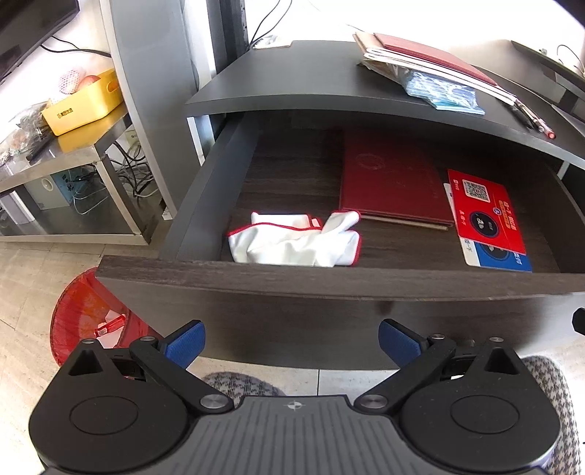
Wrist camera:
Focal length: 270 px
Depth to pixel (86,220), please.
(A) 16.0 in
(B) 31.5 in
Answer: (B)
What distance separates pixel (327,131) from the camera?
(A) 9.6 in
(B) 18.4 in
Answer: (B)
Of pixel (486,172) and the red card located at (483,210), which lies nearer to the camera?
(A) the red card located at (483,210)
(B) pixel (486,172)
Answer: (A)
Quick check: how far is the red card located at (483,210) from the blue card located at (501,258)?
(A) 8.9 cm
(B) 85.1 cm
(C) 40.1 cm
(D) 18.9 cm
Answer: (A)
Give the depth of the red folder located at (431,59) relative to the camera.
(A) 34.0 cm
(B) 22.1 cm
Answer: (B)
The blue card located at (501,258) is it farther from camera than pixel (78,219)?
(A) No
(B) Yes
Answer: (A)
